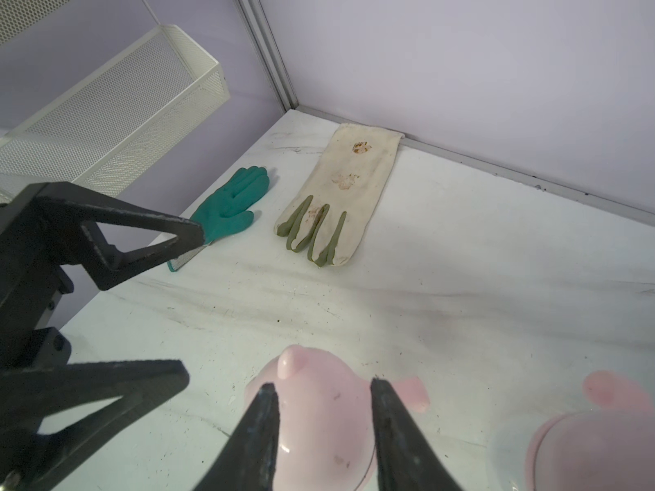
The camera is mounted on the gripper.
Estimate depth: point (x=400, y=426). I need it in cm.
About 7.3 centimetres.
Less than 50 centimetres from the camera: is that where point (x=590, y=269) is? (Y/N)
Y.
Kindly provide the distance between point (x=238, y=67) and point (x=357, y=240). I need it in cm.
About 42.6 centimetres.
